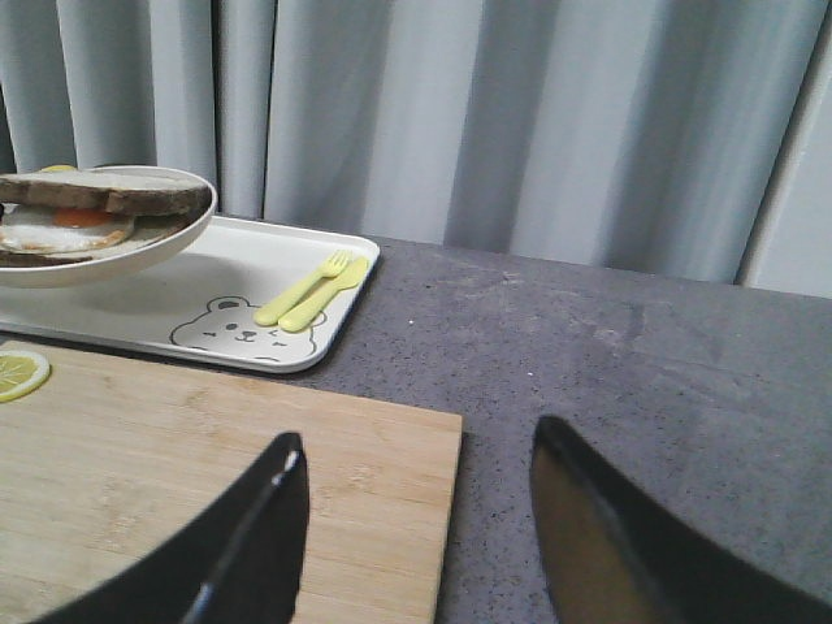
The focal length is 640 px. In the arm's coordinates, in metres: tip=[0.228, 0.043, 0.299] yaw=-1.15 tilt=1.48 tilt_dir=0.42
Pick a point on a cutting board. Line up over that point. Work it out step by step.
Cutting board: at (117, 451)
Where the gripper would land: below the image
Offset right in the image ~ -0.164 m
Offset up in the image ~ 0.201 m
Image right, in the arm's axes = (cos(yaw), sin(yaw)) = (cos(-1.15), sin(-1.15)) = (0.408, -0.913)
Image up, in the arm's axes = (-sin(yaw), cos(yaw)) = (0.913, 0.408)
Move = offset right * image right + offset up * image up = -0.164 * (0.408, -0.913) + 0.201 * (0.913, 0.408) = (0.117, 0.232) m
Goal = tip + move = (0.228, 0.043) + (0.117, 0.232) = (0.345, 0.275) m
Length of the move = sqrt(0.117**2 + 0.232**2) = 0.260 m
Lined up to begin with (within 0.02 m)? 0.260 >= 0.02, so no
